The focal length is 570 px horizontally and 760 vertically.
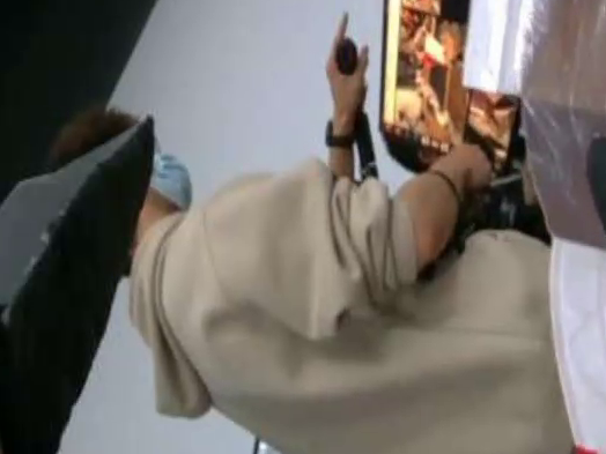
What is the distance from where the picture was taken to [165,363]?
3.074 feet

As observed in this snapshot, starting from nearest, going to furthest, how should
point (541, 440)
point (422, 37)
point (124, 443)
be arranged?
1. point (541, 440)
2. point (422, 37)
3. point (124, 443)

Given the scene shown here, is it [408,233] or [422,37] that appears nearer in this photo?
[408,233]

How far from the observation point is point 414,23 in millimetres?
1433

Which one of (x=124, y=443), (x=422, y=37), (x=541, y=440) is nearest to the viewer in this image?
(x=541, y=440)

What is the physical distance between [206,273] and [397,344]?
29.3cm

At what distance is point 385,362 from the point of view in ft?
2.664

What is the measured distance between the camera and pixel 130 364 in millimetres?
2949

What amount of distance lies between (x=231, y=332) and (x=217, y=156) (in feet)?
9.552

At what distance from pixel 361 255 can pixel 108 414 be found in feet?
7.850

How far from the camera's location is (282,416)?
870 mm

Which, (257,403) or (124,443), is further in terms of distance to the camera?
(124,443)

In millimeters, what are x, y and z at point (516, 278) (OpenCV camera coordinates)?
(314, 56, 822)

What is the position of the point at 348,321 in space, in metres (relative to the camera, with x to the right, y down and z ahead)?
(0.068, 0.102, 0.836)

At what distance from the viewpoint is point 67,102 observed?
366.7cm

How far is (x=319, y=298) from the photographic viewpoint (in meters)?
0.811

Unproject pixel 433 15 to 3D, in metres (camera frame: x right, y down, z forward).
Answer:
(0.334, -0.406, 1.394)

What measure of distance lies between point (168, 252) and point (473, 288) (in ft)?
1.557

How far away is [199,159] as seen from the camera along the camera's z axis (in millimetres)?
3660

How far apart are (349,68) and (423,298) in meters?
0.567

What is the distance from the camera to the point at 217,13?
419.9 centimetres

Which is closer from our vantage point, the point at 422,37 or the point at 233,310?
the point at 233,310

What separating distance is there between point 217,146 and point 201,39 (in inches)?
30.08
